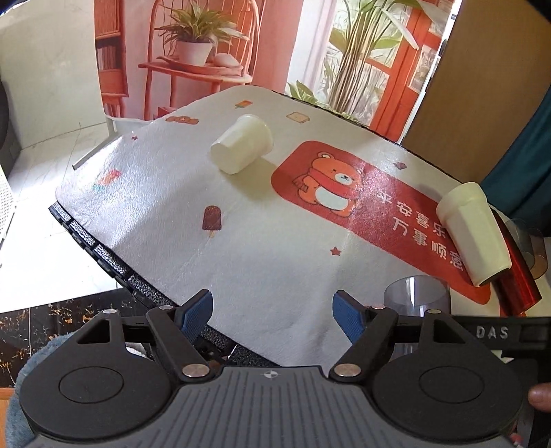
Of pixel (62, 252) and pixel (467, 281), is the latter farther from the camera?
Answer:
No.
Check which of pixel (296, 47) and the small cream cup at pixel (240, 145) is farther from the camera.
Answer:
Farther: pixel (296, 47)
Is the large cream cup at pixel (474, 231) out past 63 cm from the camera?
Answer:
No.
